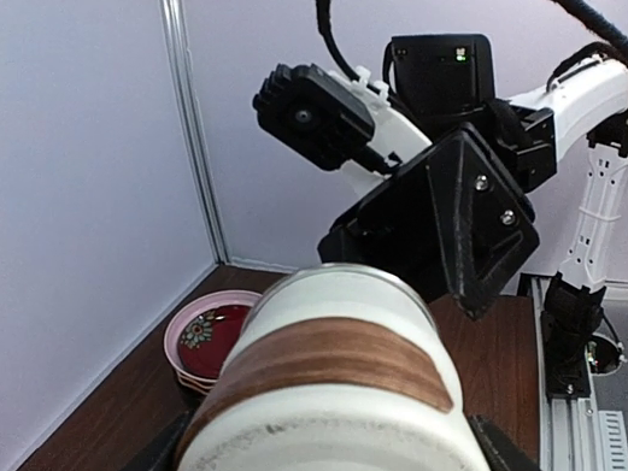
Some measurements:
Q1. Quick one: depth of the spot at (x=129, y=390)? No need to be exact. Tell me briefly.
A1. Roughly 61 centimeters.

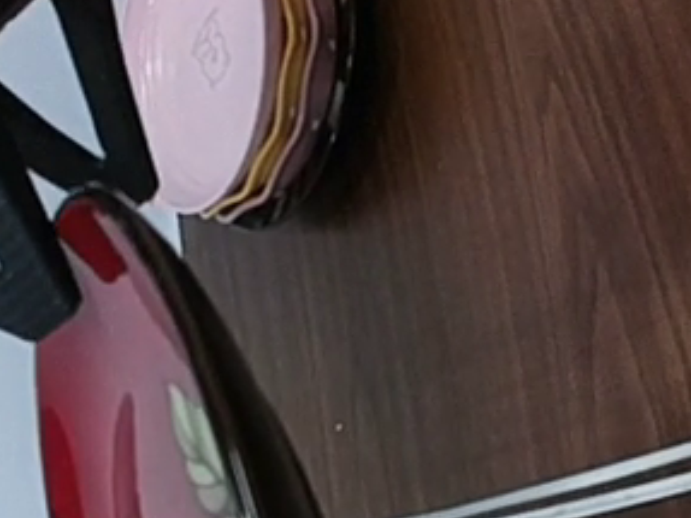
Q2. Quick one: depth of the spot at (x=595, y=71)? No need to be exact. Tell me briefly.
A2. Roughly 31 centimeters.

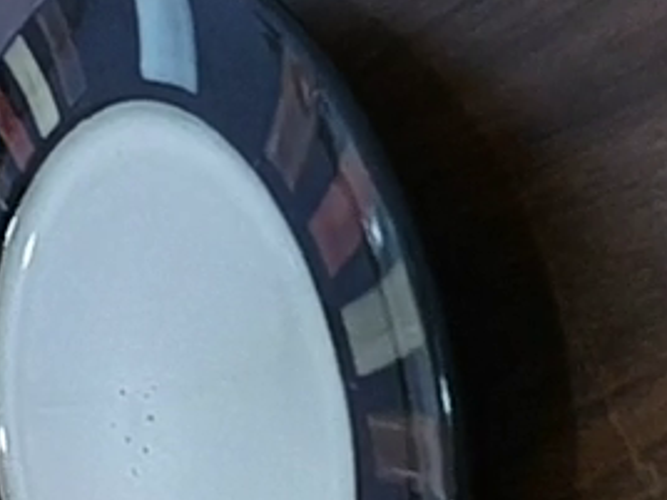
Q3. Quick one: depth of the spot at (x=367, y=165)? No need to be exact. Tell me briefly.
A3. Roughly 12 centimeters.

